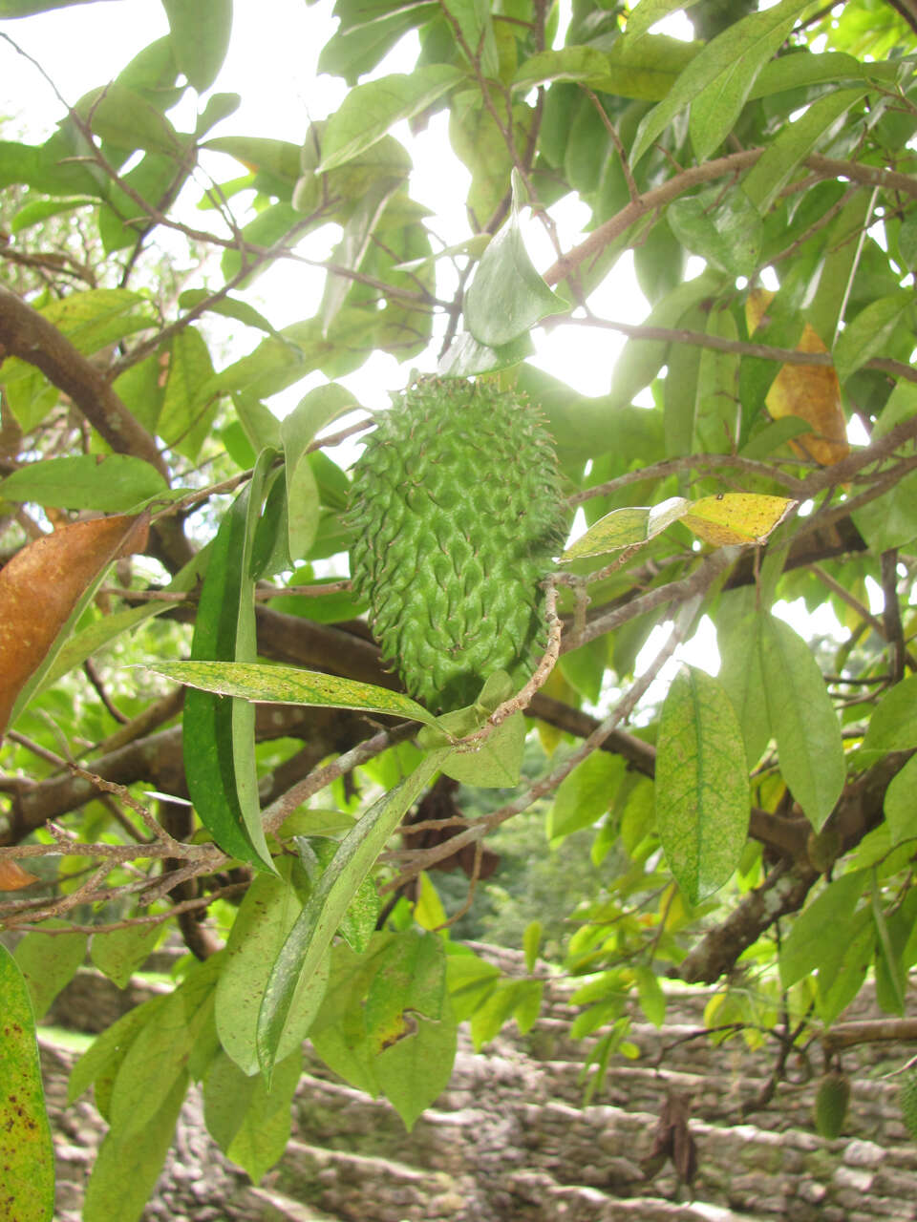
How long is the green spiny fruit at 458,537 physically? Answer in cm. A rough figure will do. Reply in plain English. 16 centimeters end to end.
Could you tell me how long the green leaf at 213,711 is in the real world? Answer in cm. A rough figure will do. Reply in plain English. Approximately 16 centimeters.
Confirm or deny: the green spiny fruit at 458,537 is wider than 6 centimeters. yes
what is distance of the green leaf at 213,711 to the camera
Answer in cm. A rough figure will do. Reply in plain English. Depth: 61 centimeters.
